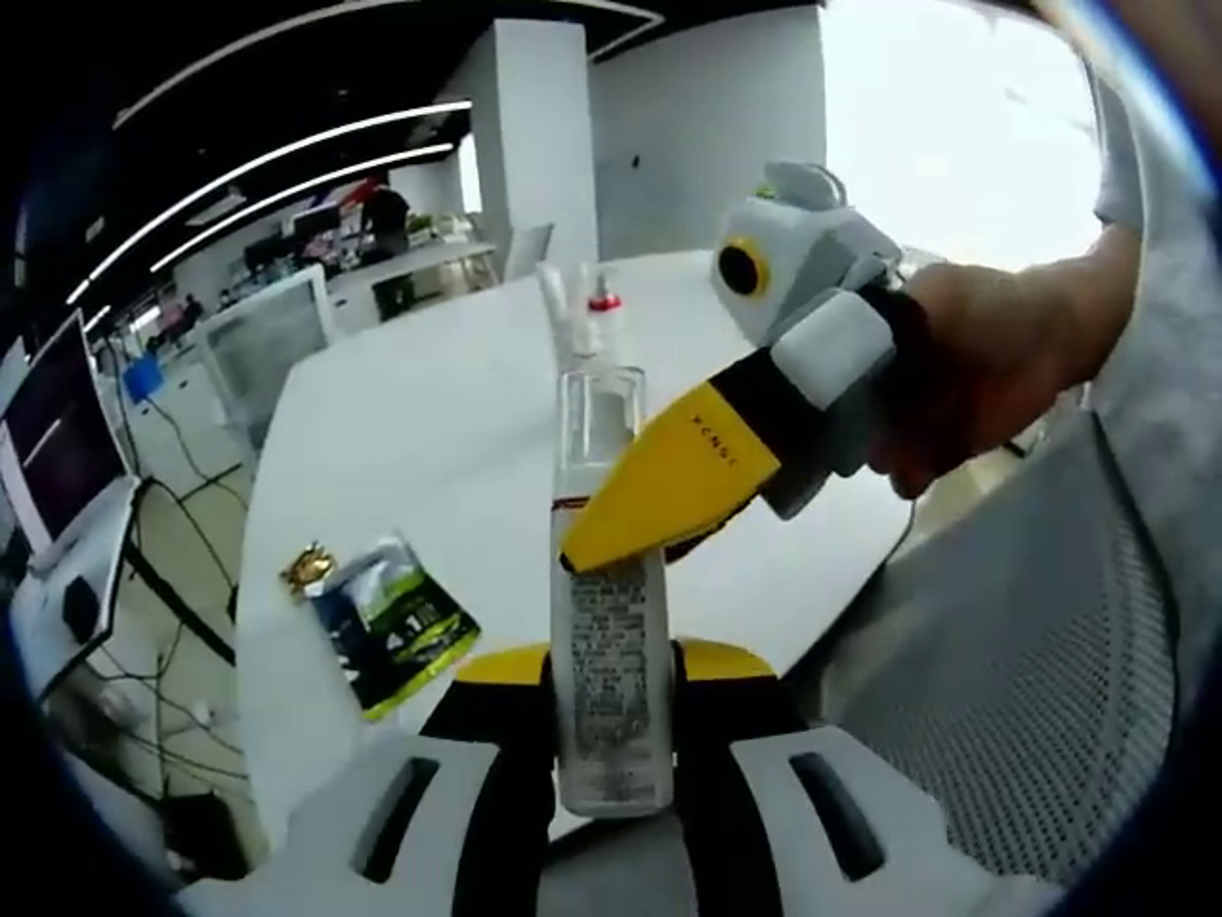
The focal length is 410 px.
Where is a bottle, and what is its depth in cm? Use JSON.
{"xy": [613, 660], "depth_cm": 8.4}
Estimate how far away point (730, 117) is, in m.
2.07
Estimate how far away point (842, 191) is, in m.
0.13
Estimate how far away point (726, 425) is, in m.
0.08
